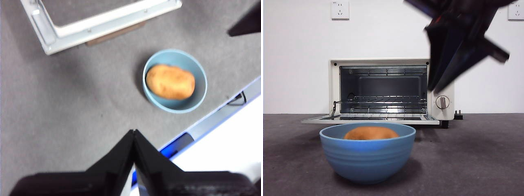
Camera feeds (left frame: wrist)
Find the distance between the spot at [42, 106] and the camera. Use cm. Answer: 32.8 cm from the camera.
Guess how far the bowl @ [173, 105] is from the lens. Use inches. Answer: Roughly 14.1 in from the viewpoint.
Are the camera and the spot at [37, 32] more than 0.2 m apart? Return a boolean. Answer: True
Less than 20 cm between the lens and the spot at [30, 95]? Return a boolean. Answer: False
